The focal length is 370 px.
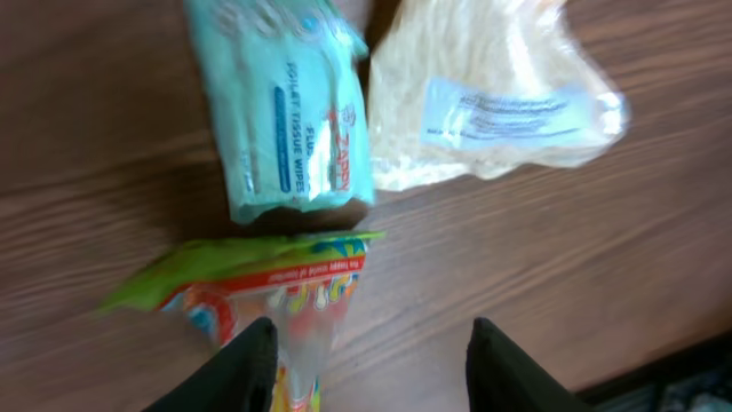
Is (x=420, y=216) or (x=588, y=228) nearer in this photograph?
(x=420, y=216)

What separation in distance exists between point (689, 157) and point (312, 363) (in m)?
0.305

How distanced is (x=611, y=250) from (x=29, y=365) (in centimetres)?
41.5

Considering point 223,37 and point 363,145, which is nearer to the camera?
point 223,37

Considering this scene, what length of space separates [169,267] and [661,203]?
0.345m

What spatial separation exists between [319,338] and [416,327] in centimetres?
11.3

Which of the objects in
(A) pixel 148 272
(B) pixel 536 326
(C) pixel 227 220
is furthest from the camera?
(B) pixel 536 326

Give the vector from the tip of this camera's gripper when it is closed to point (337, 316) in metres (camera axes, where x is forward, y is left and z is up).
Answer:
(0.109, 0.015, -0.026)

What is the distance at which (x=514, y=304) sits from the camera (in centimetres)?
30.2

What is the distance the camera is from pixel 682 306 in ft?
1.192

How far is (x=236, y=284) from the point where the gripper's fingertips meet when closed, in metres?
0.094

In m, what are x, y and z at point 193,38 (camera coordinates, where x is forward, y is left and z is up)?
(0.167, 0.079, 0.077)

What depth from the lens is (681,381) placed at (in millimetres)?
395

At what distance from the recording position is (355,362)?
0.287 m

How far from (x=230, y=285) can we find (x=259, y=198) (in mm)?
43

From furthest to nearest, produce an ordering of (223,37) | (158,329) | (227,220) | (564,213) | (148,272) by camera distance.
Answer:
(564,213) > (158,329) > (227,220) > (148,272) > (223,37)

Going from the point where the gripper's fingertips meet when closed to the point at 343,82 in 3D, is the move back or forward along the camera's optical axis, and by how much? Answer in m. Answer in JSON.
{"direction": "forward", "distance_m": 0.062}

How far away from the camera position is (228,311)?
0.542 ft

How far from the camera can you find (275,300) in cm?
17.7

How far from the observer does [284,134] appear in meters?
0.165

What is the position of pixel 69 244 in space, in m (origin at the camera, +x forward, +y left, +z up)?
(0.195, 0.159, -0.020)

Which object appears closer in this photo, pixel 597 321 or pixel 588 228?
pixel 588 228

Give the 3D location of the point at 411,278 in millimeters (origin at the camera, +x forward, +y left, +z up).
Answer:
(262, -31, -50)

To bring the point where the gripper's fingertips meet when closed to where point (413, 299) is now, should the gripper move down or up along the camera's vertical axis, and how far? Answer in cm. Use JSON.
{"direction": "down", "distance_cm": 3.3}

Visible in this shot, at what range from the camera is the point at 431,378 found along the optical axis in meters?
0.320

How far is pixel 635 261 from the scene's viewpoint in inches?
12.41

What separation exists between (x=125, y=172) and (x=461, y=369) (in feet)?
0.608
